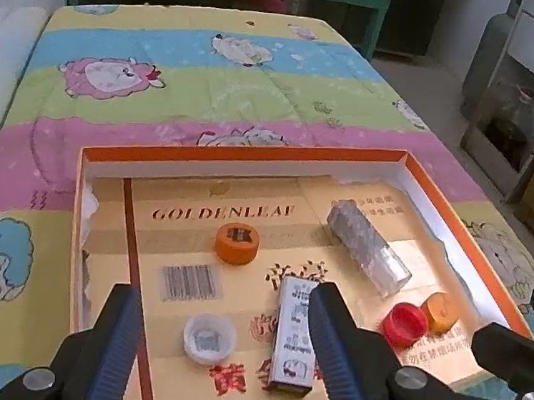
**If you cut out the red cap located at 403,322 and the shallow orange-rimmed box lid and pasted them in a row reversing their left-to-right order, which would be leftmost, the red cap located at 403,322 or the shallow orange-rimmed box lid?**
The red cap

**Turning the image 90 degrees clockwise, in which half would the red cap located at 403,322 land, top or bottom?**
Bottom

